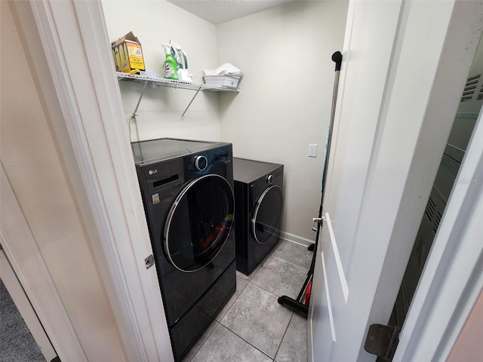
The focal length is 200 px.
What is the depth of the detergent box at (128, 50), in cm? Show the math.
Endpoints: (128, 32), (138, 73)
Real span: about 27.3 cm
Apparent span = sqrt((138 - 128)^2 + (73 - 32)^2) = 42 px
Depth = focal length * real span / apparent span = 200 * 27.3 / 42 = 130.0 cm
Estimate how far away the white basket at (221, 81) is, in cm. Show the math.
Endpoints: (203, 78), (239, 82)
Real span: about 36.3 cm
Apparent span = sqrt((239 - 203)^2 + (82 - 78)^2) = 36 px
Depth = focal length * real span / apparent span = 200 * 36.3 / 36 = 201.7 cm
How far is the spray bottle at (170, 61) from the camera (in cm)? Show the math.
Endpoints: (167, 43), (171, 79)
Real span: about 28.2 cm
Apparent span = sqrt((171 - 167)^2 + (79 - 43)^2) = 36 px
Depth = focal length * real span / apparent span = 200 * 28.2 / 36 = 156.7 cm
